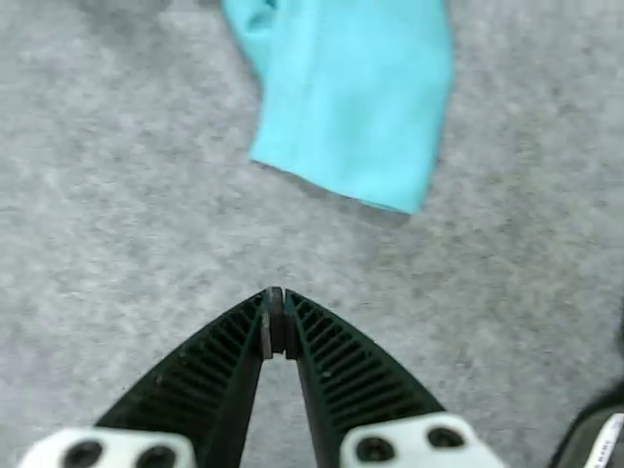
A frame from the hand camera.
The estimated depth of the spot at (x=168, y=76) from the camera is 16.5 centimeters.
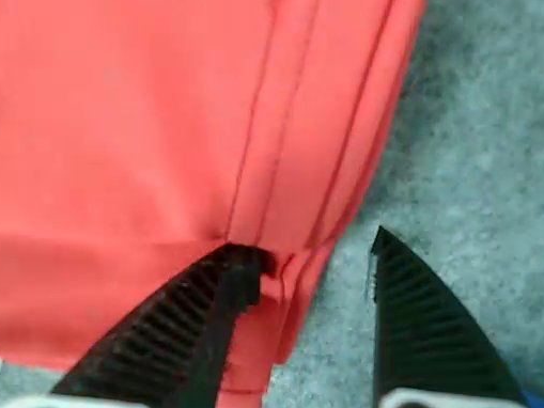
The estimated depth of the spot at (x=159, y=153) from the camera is 11.9 centimeters.
